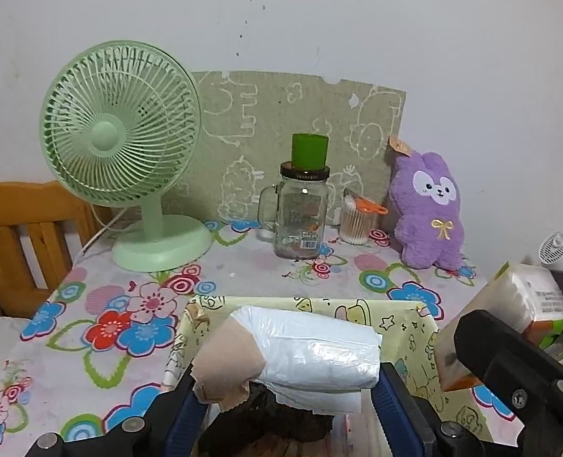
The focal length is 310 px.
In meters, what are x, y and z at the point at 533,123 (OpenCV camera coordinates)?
(0.568, -0.278, 0.518)

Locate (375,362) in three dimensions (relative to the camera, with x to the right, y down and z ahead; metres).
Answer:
(0.034, 0.048, 0.102)

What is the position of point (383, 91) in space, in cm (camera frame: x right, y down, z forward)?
(18.1, -25.8, 51.4)

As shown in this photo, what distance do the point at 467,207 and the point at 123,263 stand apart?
686 mm

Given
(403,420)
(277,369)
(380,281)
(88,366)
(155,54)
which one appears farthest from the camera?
(380,281)

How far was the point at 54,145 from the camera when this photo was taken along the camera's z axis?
12.24 inches

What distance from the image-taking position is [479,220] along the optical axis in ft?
2.037

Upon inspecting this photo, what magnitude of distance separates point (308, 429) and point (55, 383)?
26.9 cm

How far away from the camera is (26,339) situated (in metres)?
0.278

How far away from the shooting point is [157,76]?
0.979ft

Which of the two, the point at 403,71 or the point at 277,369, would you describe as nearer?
the point at 277,369

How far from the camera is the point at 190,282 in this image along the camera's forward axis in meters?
0.415

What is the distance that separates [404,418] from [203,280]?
0.379 metres

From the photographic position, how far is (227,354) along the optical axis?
101 mm

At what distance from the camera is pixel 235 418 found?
0.169 metres

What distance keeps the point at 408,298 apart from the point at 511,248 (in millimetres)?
489

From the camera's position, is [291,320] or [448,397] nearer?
[291,320]

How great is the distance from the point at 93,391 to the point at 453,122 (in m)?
0.711

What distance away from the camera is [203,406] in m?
0.092

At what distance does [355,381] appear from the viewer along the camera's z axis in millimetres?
100

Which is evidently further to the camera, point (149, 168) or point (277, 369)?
point (149, 168)

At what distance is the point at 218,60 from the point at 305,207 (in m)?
0.306

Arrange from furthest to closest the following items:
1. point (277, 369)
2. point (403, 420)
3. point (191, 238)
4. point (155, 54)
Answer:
point (191, 238) → point (155, 54) → point (277, 369) → point (403, 420)
